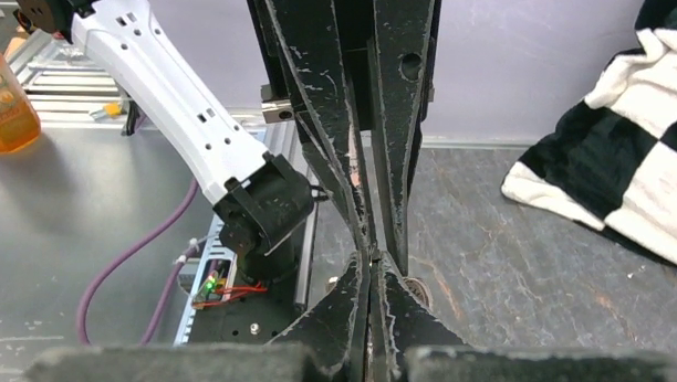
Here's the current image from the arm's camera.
Depth-wise, which is further back, the point at x=103, y=23 or the point at x=187, y=317? Use a full sentence.
Answer:
Of the pair the point at x=103, y=23 and the point at x=187, y=317, the one farther out is the point at x=187, y=317.
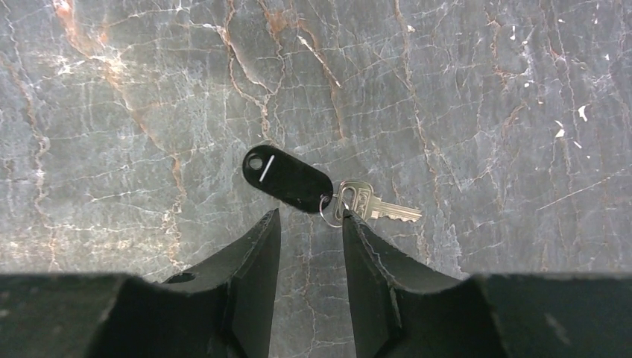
Depth-wise, which is further back, the point at x=501, y=159 or the point at x=221, y=165? Use a full sentence.
Answer:
Of the pair the point at x=501, y=159 and the point at x=221, y=165, the one farther out is the point at x=501, y=159.
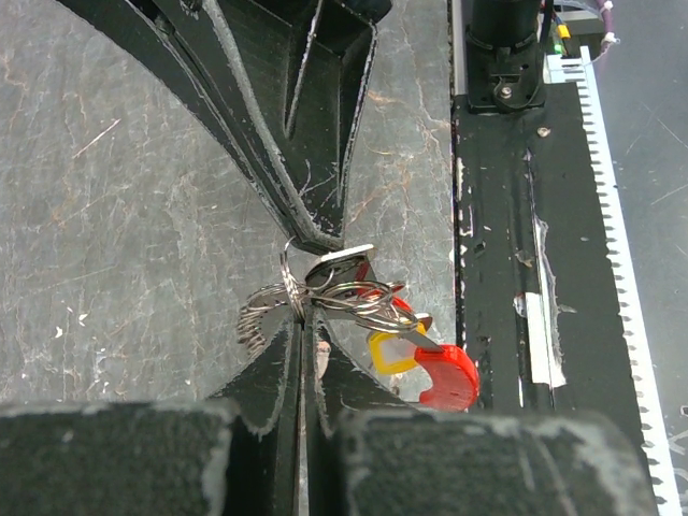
Depth-wise, which is further back, the point at x=82, y=358 or the point at x=85, y=141? Use a full sentence.
Answer:
Of the pair the point at x=82, y=358 and the point at x=85, y=141, the one farther out is the point at x=85, y=141.
